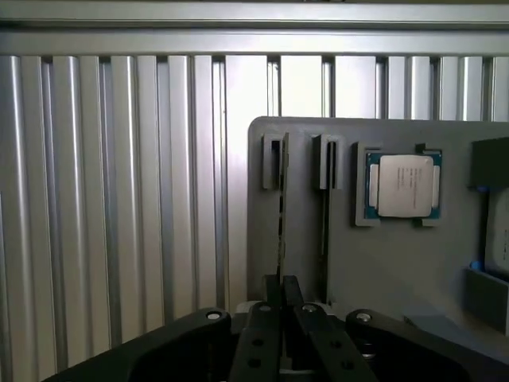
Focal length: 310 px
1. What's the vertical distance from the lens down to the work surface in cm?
The camera is at 22.8cm.
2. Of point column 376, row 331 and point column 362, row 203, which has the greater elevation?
Point column 376, row 331 is higher.
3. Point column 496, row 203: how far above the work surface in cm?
It's 2.1cm up.
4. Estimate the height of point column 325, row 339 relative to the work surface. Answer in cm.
Its height is 14.5cm.
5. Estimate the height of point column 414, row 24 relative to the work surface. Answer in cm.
Its height is 0.0cm.
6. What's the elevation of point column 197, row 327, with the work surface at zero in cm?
Its height is 13.5cm.
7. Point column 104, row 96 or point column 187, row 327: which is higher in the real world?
Point column 187, row 327 is higher.
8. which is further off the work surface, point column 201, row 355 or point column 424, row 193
Point column 201, row 355 is higher.
